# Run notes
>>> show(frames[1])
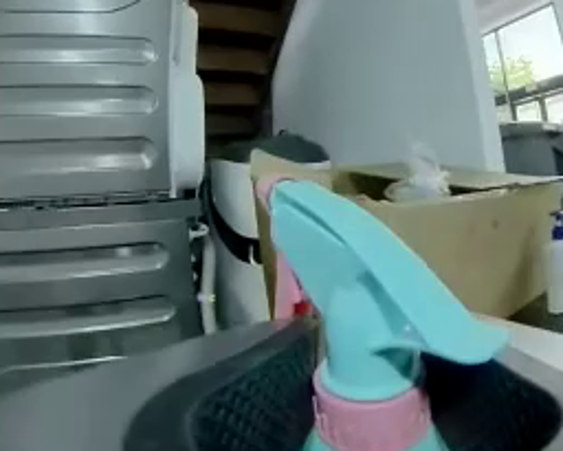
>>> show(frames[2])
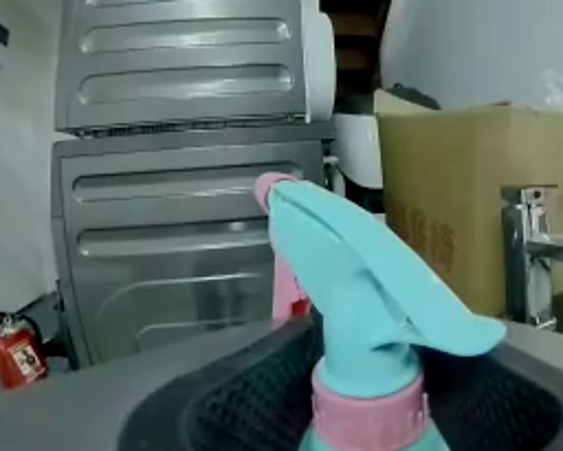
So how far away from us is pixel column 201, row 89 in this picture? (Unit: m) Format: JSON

{"estimate_m": 0.57}

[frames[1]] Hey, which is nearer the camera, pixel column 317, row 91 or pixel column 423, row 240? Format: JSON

{"estimate": "pixel column 423, row 240"}

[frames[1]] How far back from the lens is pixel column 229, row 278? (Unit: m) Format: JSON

{"estimate_m": 1.40}

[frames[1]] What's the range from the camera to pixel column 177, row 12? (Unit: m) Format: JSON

{"estimate_m": 0.61}

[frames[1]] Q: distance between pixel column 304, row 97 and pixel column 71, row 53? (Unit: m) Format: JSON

{"estimate_m": 1.59}

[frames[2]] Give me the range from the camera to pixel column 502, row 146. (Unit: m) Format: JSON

{"estimate_m": 0.37}

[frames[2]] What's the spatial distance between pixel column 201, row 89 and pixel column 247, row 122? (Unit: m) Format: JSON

{"estimate_m": 0.10}

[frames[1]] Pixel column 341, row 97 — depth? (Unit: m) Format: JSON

{"estimate_m": 1.53}

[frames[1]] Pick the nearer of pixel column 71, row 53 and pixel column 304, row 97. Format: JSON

{"estimate": "pixel column 71, row 53"}

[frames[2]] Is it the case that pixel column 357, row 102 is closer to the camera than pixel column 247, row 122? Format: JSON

{"estimate": false}

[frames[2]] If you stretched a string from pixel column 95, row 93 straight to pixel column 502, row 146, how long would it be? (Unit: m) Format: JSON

{"estimate_m": 0.68}

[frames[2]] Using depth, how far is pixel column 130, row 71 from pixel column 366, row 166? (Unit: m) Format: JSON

{"estimate_m": 0.89}

